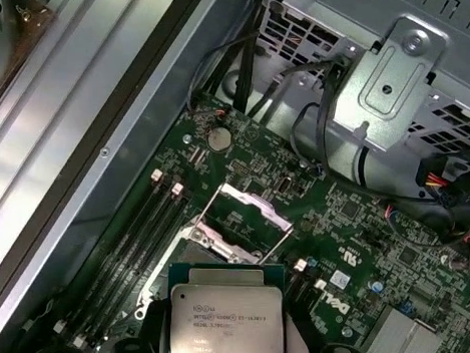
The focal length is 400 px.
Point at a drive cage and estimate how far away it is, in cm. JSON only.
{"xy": [400, 69], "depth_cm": 25.5}
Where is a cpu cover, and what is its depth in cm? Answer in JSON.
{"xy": [245, 220], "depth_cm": 33.4}
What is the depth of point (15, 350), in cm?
29.8
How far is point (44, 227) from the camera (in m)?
0.194
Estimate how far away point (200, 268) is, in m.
0.152
